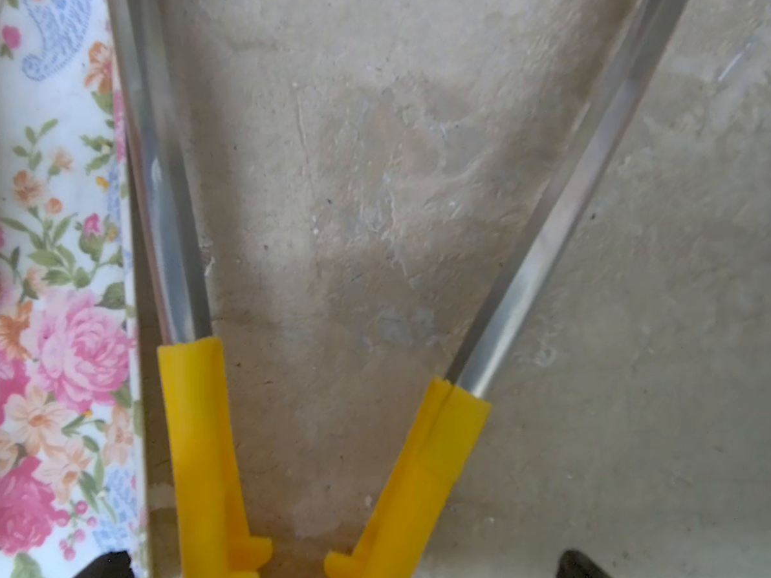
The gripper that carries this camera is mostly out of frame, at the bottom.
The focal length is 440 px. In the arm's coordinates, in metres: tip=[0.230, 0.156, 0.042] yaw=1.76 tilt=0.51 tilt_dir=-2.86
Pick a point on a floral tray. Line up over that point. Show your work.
Floral tray: pixel (31, 406)
Where the gripper would land: (345, 516)
Offset right in the picture ≈ -0.095 m
Offset up in the picture ≈ 0.029 m
Picture right, in the arm's axes = (cos(yaw), sin(yaw)) = (cos(1.76), sin(1.76)) = (-0.188, 0.982)
Picture up, in the arm's axes = (-sin(yaw), cos(yaw)) = (-0.982, -0.188)
Move = offset right × picture right + offset up × picture up = -0.095 × (-0.188, 0.982) + 0.029 × (-0.982, -0.188) = (-0.011, -0.099) m
Goal = tip + move = (0.230, 0.156) + (-0.011, -0.099) = (0.219, 0.057) m
Distance to move = √((-0.011)² + (-0.099)²) = 0.100 m
Lined up before moving (within 0.02 m)? 0.100 ≥ 0.02, so no
